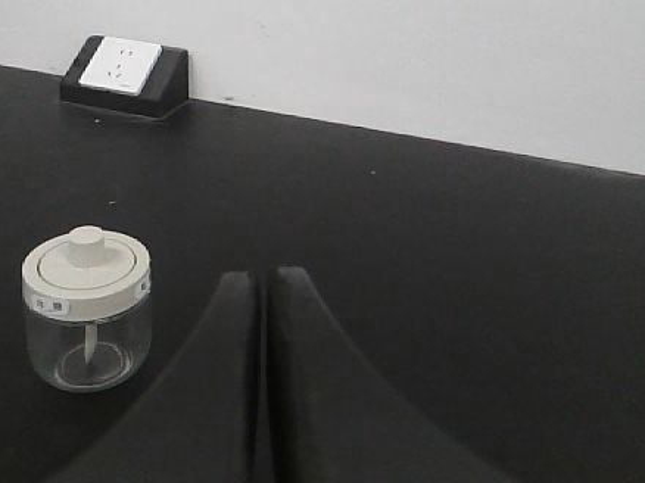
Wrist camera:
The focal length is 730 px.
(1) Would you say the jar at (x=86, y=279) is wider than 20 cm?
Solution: nope
